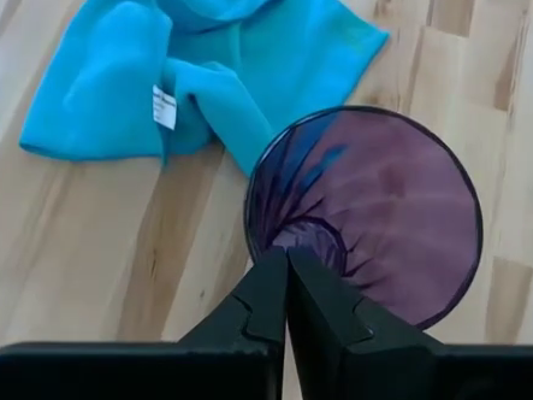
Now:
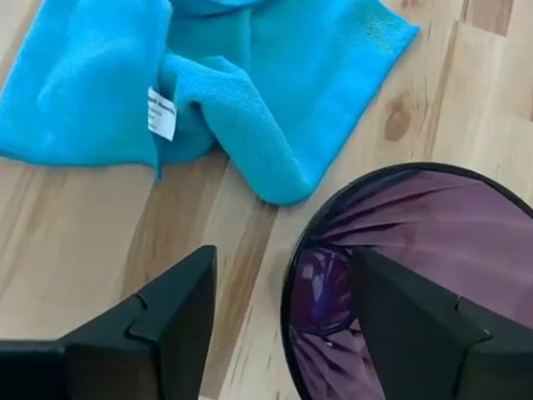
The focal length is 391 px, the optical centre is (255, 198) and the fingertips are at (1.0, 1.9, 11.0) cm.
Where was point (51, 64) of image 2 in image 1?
[74, 73]
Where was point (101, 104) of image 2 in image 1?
[115, 102]
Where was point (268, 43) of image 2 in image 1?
[257, 51]
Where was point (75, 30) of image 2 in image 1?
[93, 45]
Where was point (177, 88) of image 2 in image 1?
[176, 84]
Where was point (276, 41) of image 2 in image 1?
[263, 49]
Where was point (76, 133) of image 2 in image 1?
[94, 129]
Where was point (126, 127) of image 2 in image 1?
[136, 121]
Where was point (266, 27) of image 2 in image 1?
[255, 38]
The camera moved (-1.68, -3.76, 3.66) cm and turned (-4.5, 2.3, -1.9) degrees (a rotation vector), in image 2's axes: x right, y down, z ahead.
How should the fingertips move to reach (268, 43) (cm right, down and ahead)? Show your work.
Same point in image 1: (257, 51)
Lens distortion: small
With the camera's turn undone = (257, 51) rotated by (4.5, -2.3, 1.9) degrees = (247, 15)
Disparity in y = 15 - 43 = -28 px
Pixels from centre = 15 - 198 = -183 px
Depth = (focal length * move down - pixels from centre * move ahead) / disparity = (391 * (-3.76) - (-183) * 3.66) / (-28) = (-1470.16 - (-669.78)) / (-28) = -800.38 / (-28) = 28.6 cm
Right of the camera = (x - centre x) * depth / focal length = (268 - 255) * 28.6 / 391 = 1.0 cm
Down from the camera = (y - centre y) * depth / focal length = (43 - 198) * 28.6 / 391 = -11.3 cm
Offset = (right, down, depth) - fingertips = (1.0, -11.3, 28.6) - (1.0, 1.9, 11.0) = (0.0, -13.2, 17.6) cm
Would the fingertips close on that exact spot? no
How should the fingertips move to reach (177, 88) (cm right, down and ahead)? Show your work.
Same point in image 1: (176, 84)
Lens distortion: small
With the camera's turn undone = (176, 84) rotated by (4.5, -2.3, 1.9) degrees = (162, 46)
Disparity in y = 46 - 88 = -42 px
Pixels from centre = 46 - 198 = -152 px
Depth = (focal length * move down - pixels from centre * move ahead) / disparity = (391 * (-3.76) - (-152) * 3.66) / (-42) = (-1470.16 - (-556.32)) / (-42) = -913.84 / (-42) = 21.8 cm
Right of the camera = (x - centre x) * depth / focal length = (177 - 255) * 21.8 / 391 = -4.3 cm
Down from the camera = (y - centre y) * depth / focal length = (88 - 198) * 21.8 / 391 = -6.1 cm
Offset = (right, down, depth) - fingertips = (-4.3, -6.1, 21.8) - (1.0, 1.9, 11.0) = (-5.3, -8.0, 10.8) cm
Would the fingertips close on that exact spot? no
